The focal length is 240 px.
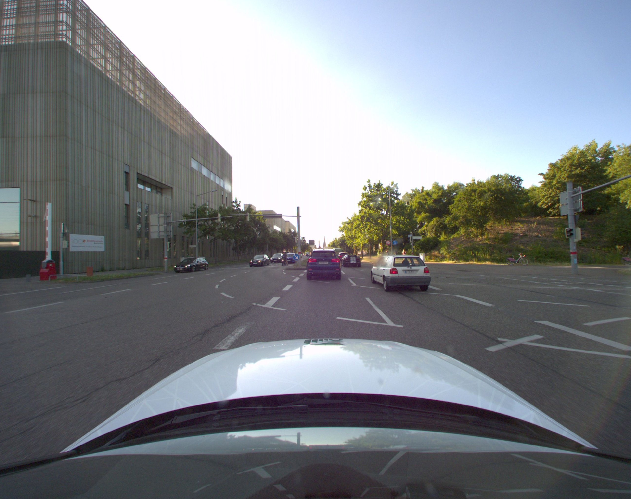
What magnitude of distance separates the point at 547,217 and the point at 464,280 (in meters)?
34.4

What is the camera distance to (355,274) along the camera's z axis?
1671 cm

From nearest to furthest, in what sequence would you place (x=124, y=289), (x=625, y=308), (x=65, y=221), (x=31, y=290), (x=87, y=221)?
(x=625, y=308) → (x=124, y=289) → (x=31, y=290) → (x=65, y=221) → (x=87, y=221)

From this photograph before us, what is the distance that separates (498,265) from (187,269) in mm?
30617

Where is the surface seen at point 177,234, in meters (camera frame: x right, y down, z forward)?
(-22.36, -2.36, 39.13)

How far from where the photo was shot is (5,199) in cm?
2548

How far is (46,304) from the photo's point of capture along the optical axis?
8628 mm

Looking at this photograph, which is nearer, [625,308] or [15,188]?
[625,308]

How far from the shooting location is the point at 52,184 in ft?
73.4

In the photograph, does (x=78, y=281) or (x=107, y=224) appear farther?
(x=107, y=224)

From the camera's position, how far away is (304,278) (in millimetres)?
13992

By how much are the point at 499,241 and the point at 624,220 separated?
33.3 ft

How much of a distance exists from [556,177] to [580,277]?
2758 centimetres

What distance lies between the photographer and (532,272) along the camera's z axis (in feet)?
55.7

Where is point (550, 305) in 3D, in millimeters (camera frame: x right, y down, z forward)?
(6274, 1486, 6218)

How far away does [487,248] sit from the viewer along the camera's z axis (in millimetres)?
27768

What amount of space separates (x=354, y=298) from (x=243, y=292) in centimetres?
447

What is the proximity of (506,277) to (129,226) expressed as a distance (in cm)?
3767

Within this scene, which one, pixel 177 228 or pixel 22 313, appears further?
pixel 177 228

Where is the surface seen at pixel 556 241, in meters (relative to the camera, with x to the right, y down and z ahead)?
(28.30, -0.94, 27.27)

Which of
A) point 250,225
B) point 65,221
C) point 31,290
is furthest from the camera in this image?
point 250,225

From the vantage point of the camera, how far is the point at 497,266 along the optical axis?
837 inches

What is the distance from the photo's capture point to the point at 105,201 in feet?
86.9
